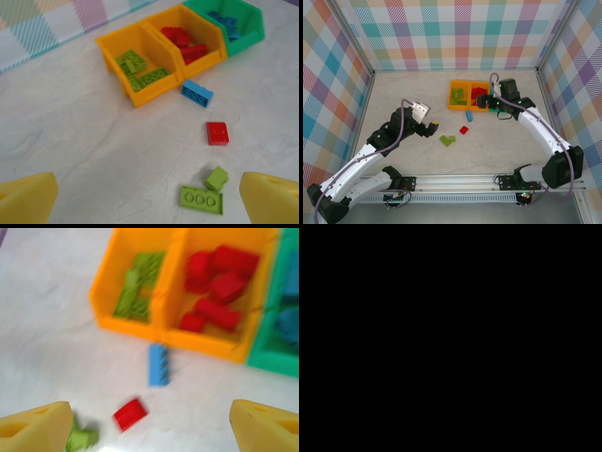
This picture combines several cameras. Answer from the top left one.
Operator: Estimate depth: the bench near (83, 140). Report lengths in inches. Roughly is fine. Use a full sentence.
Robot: The z-distance from the camera to the bench near (83, 140) is 14 in.
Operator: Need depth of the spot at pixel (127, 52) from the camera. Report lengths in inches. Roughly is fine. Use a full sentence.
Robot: The camera sees the spot at pixel (127, 52) at a depth of 18 in.
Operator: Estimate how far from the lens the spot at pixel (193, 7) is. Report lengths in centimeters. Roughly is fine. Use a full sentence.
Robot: The spot at pixel (193, 7) appears at a camera distance of 44 cm.
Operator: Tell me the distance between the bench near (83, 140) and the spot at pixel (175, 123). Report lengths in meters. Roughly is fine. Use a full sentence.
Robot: A string stretched from the bench near (83, 140) to the spot at pixel (175, 123) would measure 0.18 m.
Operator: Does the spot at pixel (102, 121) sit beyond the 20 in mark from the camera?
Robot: no
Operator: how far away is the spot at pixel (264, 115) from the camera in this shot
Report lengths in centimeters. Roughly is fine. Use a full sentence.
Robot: Looking through the camera, the spot at pixel (264, 115) is about 36 cm away.
